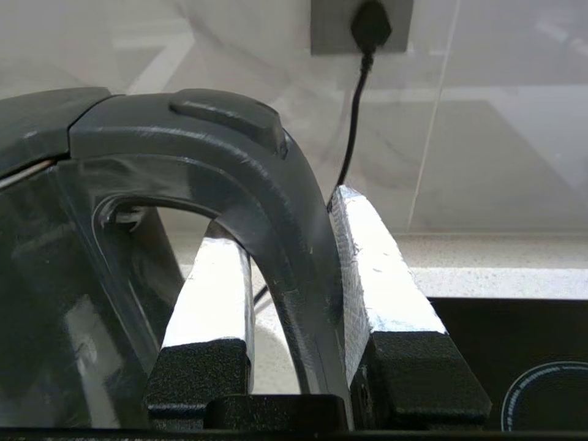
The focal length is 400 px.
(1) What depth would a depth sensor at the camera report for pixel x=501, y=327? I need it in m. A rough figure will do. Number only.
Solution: 0.44
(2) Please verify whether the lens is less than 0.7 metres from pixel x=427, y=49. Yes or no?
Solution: yes
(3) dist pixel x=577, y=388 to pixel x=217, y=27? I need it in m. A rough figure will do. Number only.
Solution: 0.46
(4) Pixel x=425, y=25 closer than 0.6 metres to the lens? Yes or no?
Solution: yes
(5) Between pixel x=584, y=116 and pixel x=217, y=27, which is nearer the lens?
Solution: pixel x=217, y=27
